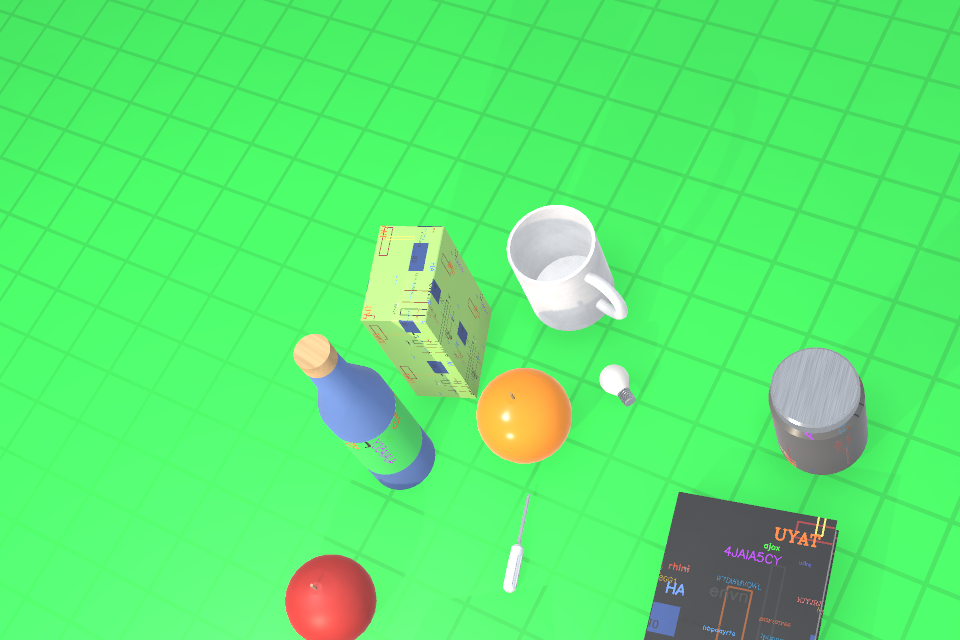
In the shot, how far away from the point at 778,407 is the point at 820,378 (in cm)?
4.0

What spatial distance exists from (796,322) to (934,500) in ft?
0.645

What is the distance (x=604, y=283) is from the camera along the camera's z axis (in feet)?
4.136

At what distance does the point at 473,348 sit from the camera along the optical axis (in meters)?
1.320

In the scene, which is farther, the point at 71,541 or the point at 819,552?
the point at 71,541

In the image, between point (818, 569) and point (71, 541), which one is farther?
point (71, 541)

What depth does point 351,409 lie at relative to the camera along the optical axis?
1178 mm

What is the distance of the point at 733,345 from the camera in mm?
1292

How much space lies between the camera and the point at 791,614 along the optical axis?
1149mm

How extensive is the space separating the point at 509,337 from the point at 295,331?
215 millimetres

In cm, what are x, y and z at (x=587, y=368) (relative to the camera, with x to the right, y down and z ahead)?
(9.6, 4.4, 131.9)

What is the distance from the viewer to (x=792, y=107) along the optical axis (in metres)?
1.383

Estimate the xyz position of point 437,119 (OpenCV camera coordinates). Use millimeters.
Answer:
(-43, -203, 1486)

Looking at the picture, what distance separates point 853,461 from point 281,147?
670 mm

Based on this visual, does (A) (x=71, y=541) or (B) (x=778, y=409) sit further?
(A) (x=71, y=541)

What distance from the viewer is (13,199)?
158.8cm

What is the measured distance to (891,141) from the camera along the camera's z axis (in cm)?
134.0
